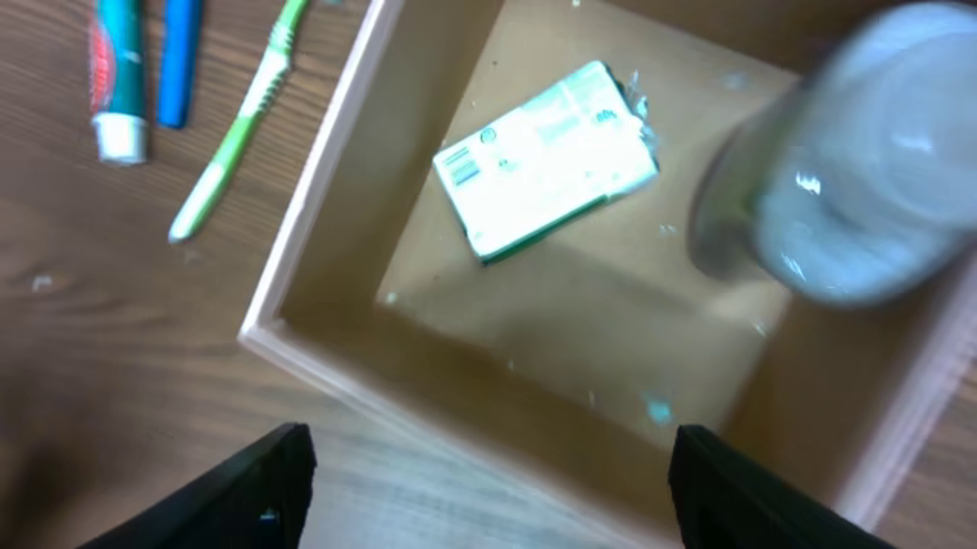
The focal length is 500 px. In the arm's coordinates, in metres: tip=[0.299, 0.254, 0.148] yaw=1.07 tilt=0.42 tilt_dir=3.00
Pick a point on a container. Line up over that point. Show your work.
Container: pixel (541, 359)
Spot straight below the gripper: (534, 333)
Offset right in the image: about 0.004 m
Offset up in the image: about -0.013 m
Image right, in the arm's axes = (cos(yaw), sin(yaw)) = (cos(1.07), sin(1.07)) = (0.480, 0.877)
Image up, in the arm's axes = (-sin(yaw), cos(yaw)) = (-0.877, 0.480)
Move = offset right * image right + offset up * image up = 0.004 * (0.480, 0.877) + (-0.013) * (-0.877, 0.480) = (0.013, -0.003) m
Goal = tip + move = (0.299, 0.254) + (0.013, -0.003) = (0.312, 0.251) m
Length of the move = sqrt(0.013^2 + (-0.003)^2) = 0.013 m
Already lined up (within 0.02 m)? 0.013 < 0.02, so yes
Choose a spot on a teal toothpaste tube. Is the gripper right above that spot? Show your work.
Teal toothpaste tube: pixel (116, 67)
Spot straight below the gripper: (534, 333)
Offset right in the image: about -0.226 m
Offset up in the image: about 0.140 m
Image right, in the arm's axes = (cos(yaw), sin(yaw)) = (cos(1.07), sin(1.07)) = (0.480, 0.877)
Image up, in the arm's axes = (-sin(yaw), cos(yaw)) = (-0.877, 0.480)
Move = offset right * image right + offset up * image up = -0.226 * (0.480, 0.877) + 0.140 * (-0.877, 0.480) = (-0.231, -0.131) m
Goal = tip + move = (0.299, 0.254) + (-0.231, -0.131) = (0.068, 0.123) m
Length of the move = sqrt((-0.231)^2 + (-0.131)^2) = 0.266 m
Lined up (within 0.02 m)? 0.266 >= 0.02, so no
